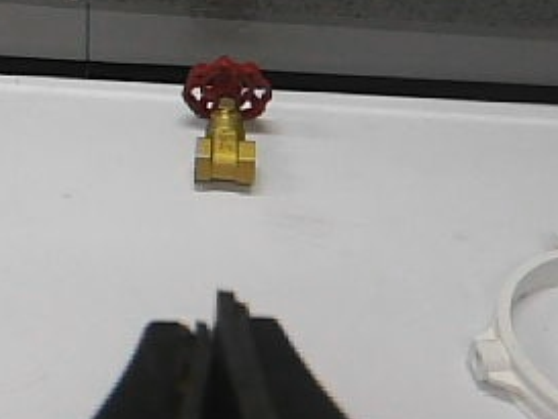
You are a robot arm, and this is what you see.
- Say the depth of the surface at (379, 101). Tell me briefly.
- Maybe 64.3 cm.
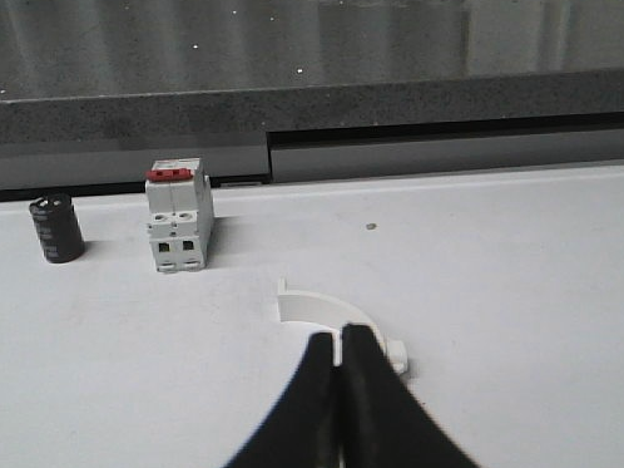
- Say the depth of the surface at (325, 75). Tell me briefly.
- Maybe 54.7 cm.
